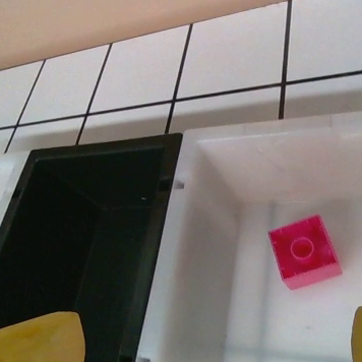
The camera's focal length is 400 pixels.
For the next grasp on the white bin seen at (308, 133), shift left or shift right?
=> right
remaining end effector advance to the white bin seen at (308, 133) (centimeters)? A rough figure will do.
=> 12 cm
